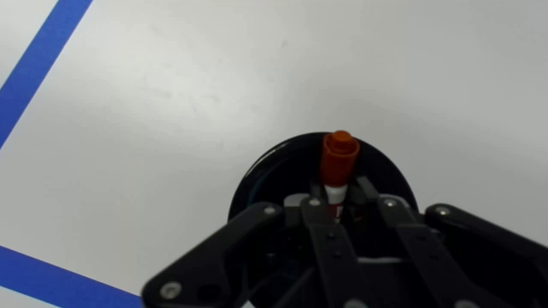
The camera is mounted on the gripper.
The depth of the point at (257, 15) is 27.7 cm.
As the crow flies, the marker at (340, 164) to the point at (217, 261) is 8.3 cm.
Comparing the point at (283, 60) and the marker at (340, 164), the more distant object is the point at (283, 60).
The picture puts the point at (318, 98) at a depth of 27.1 cm.
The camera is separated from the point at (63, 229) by 23.1 cm.
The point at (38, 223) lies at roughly 23.0 cm from the camera.
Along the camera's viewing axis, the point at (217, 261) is 9.2 cm out.
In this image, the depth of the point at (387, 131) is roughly 27.3 cm.
